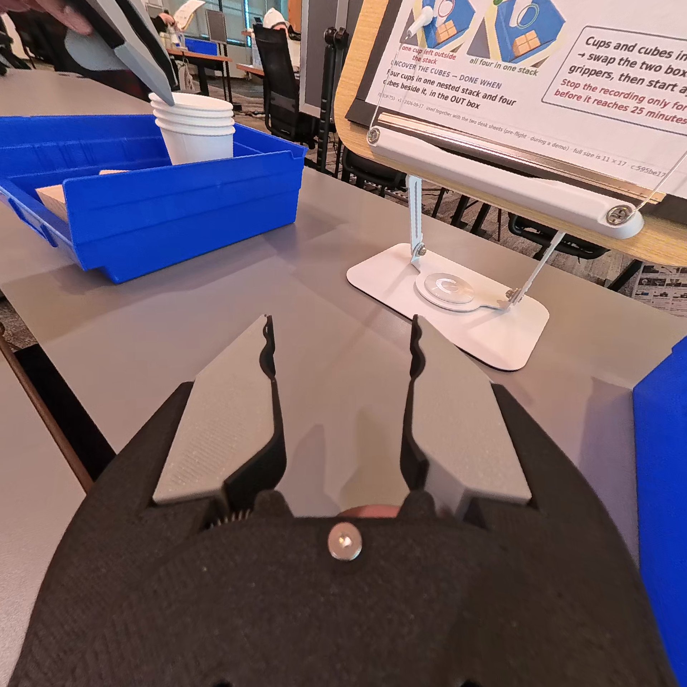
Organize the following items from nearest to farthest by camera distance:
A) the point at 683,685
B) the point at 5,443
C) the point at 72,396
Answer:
the point at 683,685 → the point at 5,443 → the point at 72,396

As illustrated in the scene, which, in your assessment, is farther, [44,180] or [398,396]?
[44,180]

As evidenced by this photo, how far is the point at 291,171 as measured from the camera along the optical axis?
15.29 inches

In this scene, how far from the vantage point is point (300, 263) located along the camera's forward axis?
14.66 inches

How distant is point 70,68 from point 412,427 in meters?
2.234

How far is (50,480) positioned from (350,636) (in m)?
0.217

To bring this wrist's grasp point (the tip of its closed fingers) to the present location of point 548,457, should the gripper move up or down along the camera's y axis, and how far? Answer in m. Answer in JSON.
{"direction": "down", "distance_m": 0.042}

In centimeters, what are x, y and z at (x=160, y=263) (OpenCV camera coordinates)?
(-20.2, -8.8, 31.7)

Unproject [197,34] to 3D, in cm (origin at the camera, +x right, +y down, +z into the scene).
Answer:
(-238.8, -504.2, 470.9)

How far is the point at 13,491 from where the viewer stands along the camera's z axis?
6.34 inches

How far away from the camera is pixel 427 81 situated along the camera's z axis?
0.774 feet

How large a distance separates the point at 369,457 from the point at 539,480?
0.494ft

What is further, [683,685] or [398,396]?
[398,396]

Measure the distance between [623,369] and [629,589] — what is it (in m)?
0.363

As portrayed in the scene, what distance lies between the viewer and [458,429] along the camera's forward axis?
0.075 m

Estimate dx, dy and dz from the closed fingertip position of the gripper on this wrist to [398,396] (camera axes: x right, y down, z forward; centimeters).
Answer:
(4.6, 6.0, 9.1)

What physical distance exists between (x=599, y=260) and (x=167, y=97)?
333.8cm

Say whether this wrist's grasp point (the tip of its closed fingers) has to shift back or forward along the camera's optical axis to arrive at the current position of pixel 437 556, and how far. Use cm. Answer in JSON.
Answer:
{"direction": "back", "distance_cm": 10.5}

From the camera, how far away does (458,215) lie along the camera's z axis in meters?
2.359

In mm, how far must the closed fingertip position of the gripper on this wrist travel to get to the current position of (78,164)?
452

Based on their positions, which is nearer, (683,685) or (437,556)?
(437,556)

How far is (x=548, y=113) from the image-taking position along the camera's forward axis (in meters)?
0.197

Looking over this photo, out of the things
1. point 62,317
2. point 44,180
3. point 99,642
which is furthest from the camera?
point 44,180

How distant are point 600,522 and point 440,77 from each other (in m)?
0.304

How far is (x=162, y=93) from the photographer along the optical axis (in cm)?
28.1

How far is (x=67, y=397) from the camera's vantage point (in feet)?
0.681

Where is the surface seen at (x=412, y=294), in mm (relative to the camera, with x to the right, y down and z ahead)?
(84, -60, 352)
